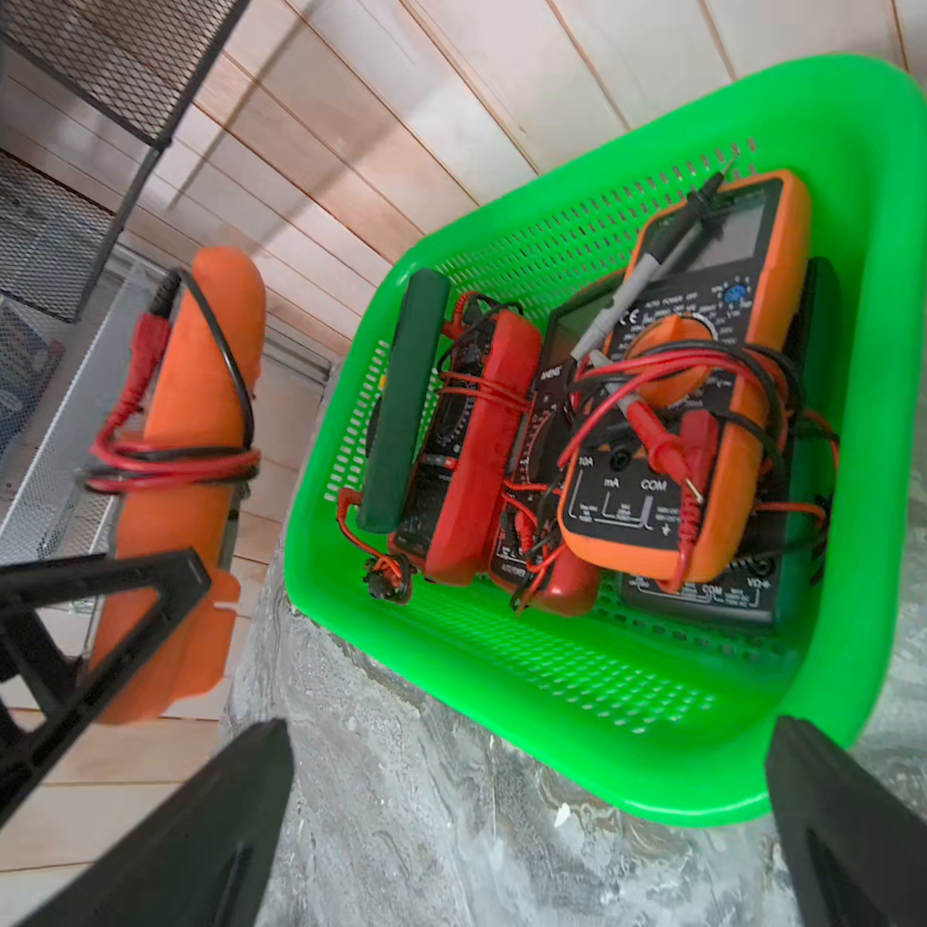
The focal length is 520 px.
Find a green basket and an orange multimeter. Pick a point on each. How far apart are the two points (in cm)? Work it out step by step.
Green basket: at (637, 700), depth ≈ 19.7 cm
Orange multimeter: at (725, 291), depth ≈ 21.6 cm
Difference across the image ≈ 15.6 cm
Depth difference = 21.6 - 19.7 = 1.9 cm
Distance = √(difference across the image² + depth difference²) = √(15.6² + 1.9²) = 15.7 cm
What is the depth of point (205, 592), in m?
0.182
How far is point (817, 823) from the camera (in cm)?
8.3
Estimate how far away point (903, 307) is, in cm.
15.1
